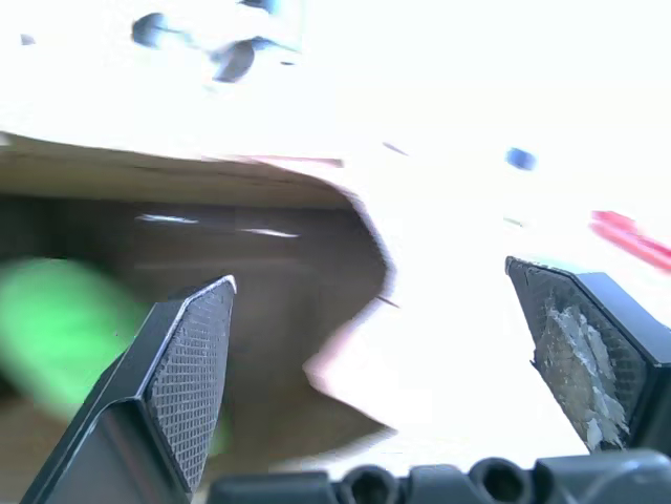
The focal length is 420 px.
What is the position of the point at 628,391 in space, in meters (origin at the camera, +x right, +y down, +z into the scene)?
(0.046, 0.021, 0.063)

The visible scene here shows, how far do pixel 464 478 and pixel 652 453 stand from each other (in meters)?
0.024

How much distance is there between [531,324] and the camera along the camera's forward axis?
9.2 centimetres

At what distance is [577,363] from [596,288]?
0.046 feet

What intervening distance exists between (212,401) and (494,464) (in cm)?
5.5

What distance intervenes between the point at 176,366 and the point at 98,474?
0.060ft

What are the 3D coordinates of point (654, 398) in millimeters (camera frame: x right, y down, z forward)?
(48, 22, 61)

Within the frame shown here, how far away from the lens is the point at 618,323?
0.212 feet

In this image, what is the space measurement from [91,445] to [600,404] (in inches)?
3.10

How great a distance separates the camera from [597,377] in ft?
0.225

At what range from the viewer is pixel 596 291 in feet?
0.238

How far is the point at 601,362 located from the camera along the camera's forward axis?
0.068m

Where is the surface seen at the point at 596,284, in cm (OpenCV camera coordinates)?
(4.8, 0.6, 7.5)

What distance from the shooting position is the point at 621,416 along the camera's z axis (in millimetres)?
64

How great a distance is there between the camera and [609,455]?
53 millimetres

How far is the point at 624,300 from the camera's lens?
0.071 metres

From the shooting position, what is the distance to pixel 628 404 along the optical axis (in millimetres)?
63

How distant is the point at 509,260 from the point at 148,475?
9.3cm
